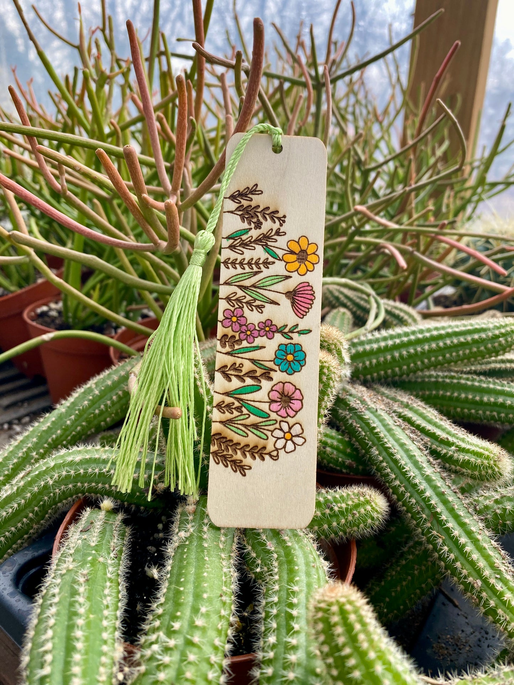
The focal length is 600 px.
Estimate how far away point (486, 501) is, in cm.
27.9
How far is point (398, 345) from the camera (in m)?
0.33
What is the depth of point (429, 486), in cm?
26.9
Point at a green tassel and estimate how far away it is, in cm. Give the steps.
Location: (175, 367)
Opposite edges: (142, 485), (255, 126)
Size in the image = sqrt((255 - 142)^2 + (485 - 126)^2) = 376 px
True size ≈ 14.5 cm
Distance from the camera = focal length * true size / size in the image = 600 * 14.5 / 376 = 23.1 cm
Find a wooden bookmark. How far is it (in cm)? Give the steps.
Location: (268, 336)
Opposite edges: (260, 525), (284, 136)
Size in the image = sqrt((284 - 260)^2 + (525 - 136)^2) = 390 px
True size ≈ 15.9 cm
Distance from the camera = focal length * true size / size in the image = 600 * 15.9 / 390 = 24.5 cm
